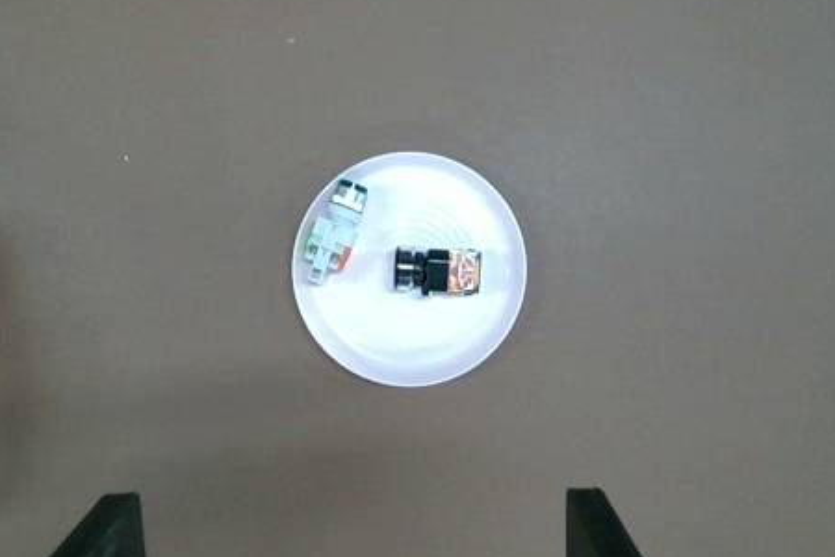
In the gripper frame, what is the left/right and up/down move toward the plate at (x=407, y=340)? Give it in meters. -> Move the gripper 0.019 meters right and 0.067 meters down.
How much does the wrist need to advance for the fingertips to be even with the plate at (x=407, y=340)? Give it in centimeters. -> Looks like 41.1 centimeters.
